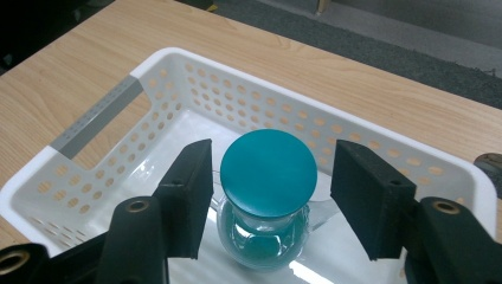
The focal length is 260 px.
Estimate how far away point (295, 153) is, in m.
0.09
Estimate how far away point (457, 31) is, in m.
1.28
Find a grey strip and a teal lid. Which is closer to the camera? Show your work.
Grey strip: pixel (95, 121), depth ≈ 19.4 cm
Teal lid: pixel (269, 174), depth ≈ 8.9 cm
Compare the depths: 8.9 < 19.4
Closer: teal lid
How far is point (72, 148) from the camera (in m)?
0.19
